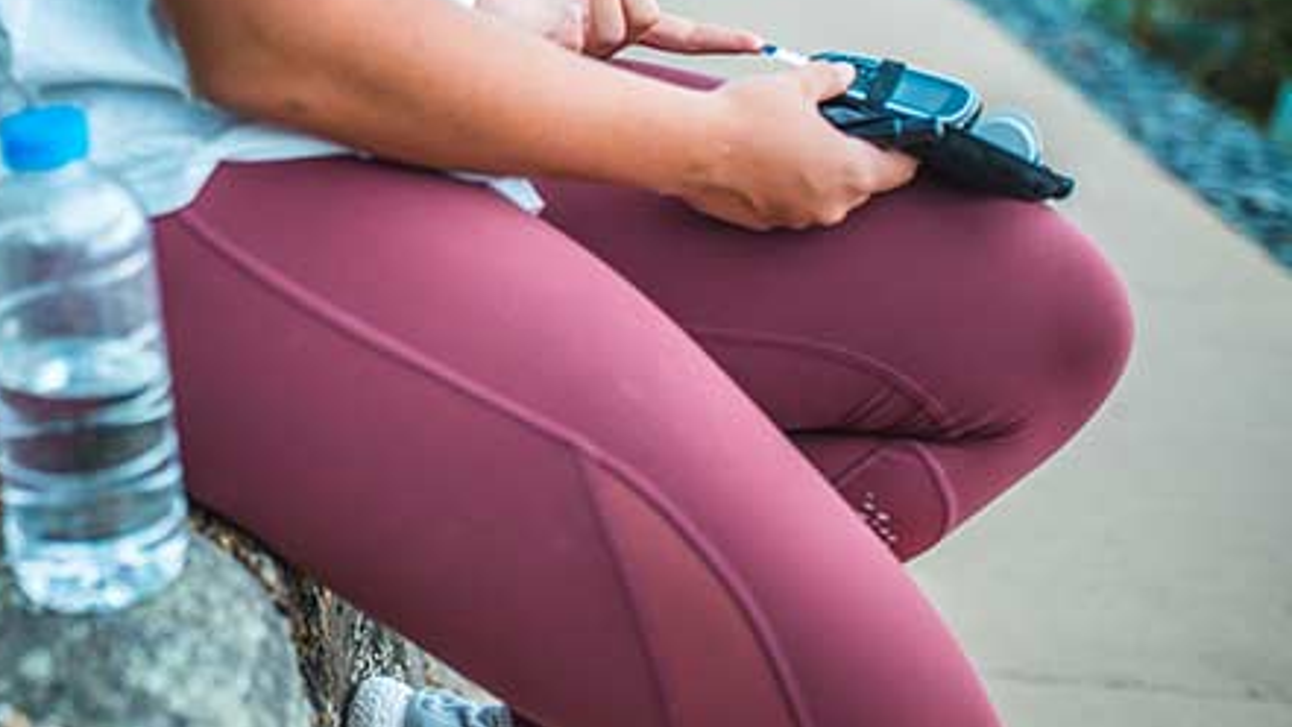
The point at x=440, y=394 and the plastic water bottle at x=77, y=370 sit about 6 inches from each other.
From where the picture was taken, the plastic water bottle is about 45 inches away.
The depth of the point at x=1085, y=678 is 67 inches.
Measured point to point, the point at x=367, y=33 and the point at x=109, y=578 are 10 inches apart.
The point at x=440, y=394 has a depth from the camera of 43 inches.
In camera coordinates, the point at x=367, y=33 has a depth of 42 inches.
